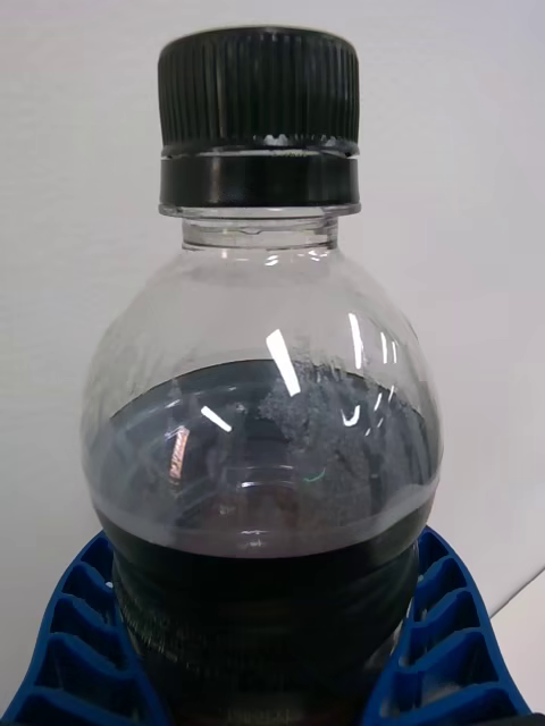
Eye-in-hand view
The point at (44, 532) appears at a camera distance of 7 inches.
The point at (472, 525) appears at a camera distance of 14 inches.
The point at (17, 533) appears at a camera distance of 7 inches.
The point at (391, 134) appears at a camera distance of 9 inches.
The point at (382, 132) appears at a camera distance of 8 inches.
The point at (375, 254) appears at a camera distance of 9 inches.
